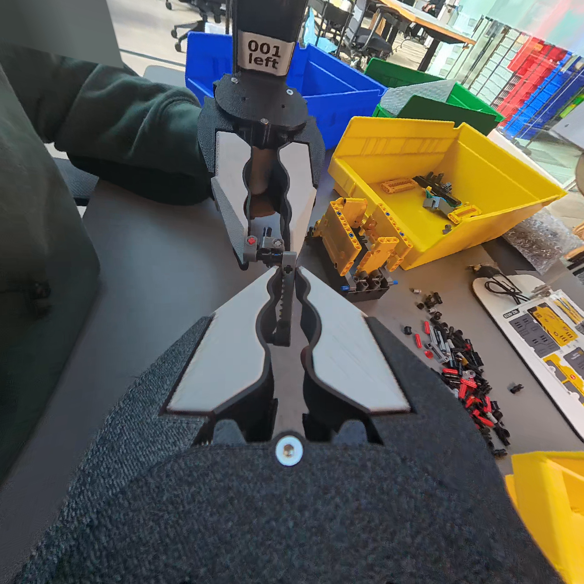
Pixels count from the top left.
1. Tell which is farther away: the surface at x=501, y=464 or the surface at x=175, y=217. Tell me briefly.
The surface at x=175, y=217 is further away.
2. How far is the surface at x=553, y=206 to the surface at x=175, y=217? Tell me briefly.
I get 370 cm.
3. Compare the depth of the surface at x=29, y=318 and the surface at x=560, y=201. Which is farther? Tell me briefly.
The surface at x=560, y=201 sits farther back.
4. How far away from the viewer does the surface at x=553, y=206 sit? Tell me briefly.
Close to 253 cm.
